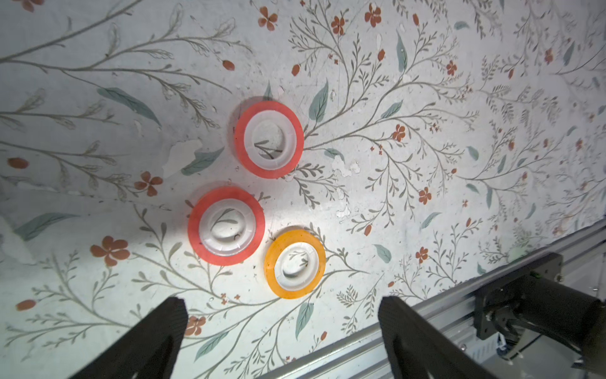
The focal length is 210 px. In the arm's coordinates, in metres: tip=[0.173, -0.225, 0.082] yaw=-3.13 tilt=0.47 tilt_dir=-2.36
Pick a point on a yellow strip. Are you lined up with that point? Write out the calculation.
Yellow strip: pixel (291, 237)
Going straight down, the gripper lands at: (257, 246)
Gap right in the picture ≈ 0.029 m
Gap up in the picture ≈ 0.001 m
Picture right, in the arm's axes = (cos(yaw), sin(yaw)) = (cos(-3.13), sin(-3.13)) = (-1.000, -0.012)
Picture up, in the arm's axes = (-sin(yaw), cos(yaw)) = (0.012, -1.000)
Move = gap right × picture right + gap up × picture up = 0.029 × (-1.000, -0.012) + 0.001 × (0.012, -1.000) = (-0.029, -0.001) m
Goal = tip + move = (0.173, -0.225) + (-0.029, -0.001) = (0.144, -0.226) m
Length of the move = √((-0.029)² + (-0.001)²) = 0.029 m
Lined up (within 0.02 m)? 0.029 ≥ 0.02, so no
